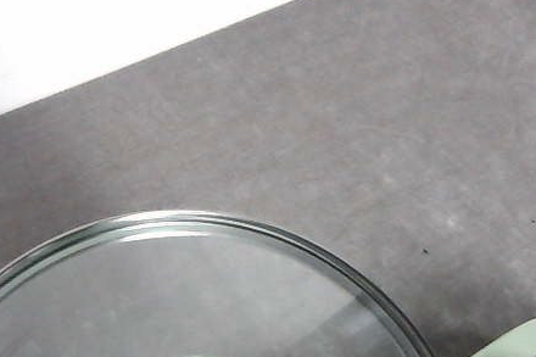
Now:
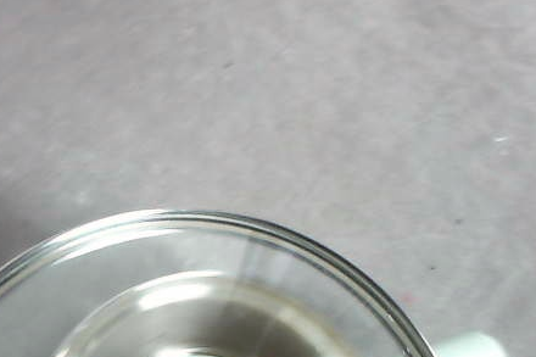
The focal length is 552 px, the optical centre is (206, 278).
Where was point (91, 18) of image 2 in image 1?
[481, 68]
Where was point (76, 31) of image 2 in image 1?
[465, 76]
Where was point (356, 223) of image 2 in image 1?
out of view
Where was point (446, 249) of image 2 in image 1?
out of view
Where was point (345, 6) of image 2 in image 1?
out of view
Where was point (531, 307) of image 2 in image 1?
out of view
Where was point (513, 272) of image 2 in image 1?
out of view
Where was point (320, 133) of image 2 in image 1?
out of view
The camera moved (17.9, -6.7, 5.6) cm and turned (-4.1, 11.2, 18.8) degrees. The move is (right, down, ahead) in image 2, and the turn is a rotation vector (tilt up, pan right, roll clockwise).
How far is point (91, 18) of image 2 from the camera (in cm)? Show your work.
Match in image 1: (481, 68)
Lens distortion: small
With the camera's turn undone = (481, 68) rotated by (4.1, -11.2, -18.8) degrees = (282, -22)
Shift in x = 282 - 91 = 191 px
Pixels from centre = 282 - 206 = 76 px
Depth = (focal length · move right - pixels from centre · move ahead) / shift = (552 · 17.9 - 76 · 5.6) / 191 = (9880.8 - 425.6) / 191 = 9455.2 / 191 = 49.5 cm
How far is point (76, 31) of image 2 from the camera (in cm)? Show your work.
Match in image 1: (465, 76)
Lens distortion: small
With the camera's turn undone = (465, 76) rotated by (4.1, -11.2, -18.8) degrees = (270, -11)
Shift in x = 270 - 76 = 194 px
Pixels from centre = 270 - 206 = 64 px
Depth = (focal length · move right - pixels from centre · move ahead) / shift = (552 · 17.9 - 64 · 5.6) / 194 = (9880.8 - 358.4) / 194 = 9522.4 / 194 = 49.1 cm
